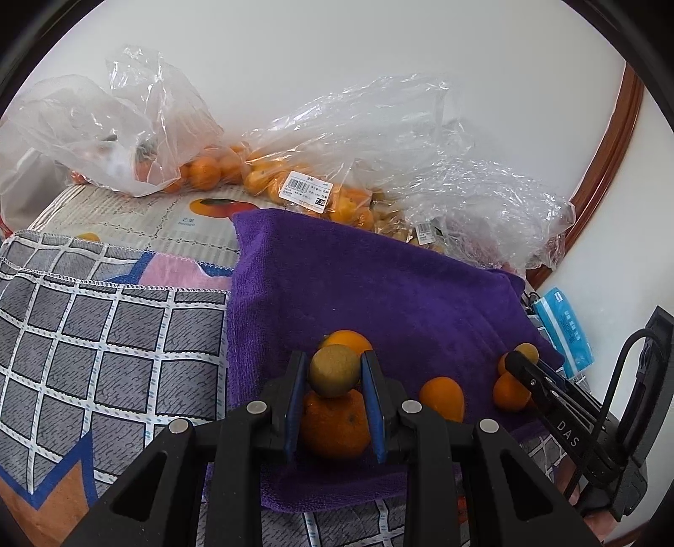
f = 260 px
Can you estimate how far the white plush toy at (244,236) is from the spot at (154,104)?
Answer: I don't see the white plush toy anywhere in the frame.
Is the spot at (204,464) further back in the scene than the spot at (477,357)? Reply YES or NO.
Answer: NO
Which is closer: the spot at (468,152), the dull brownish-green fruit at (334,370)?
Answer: the dull brownish-green fruit at (334,370)
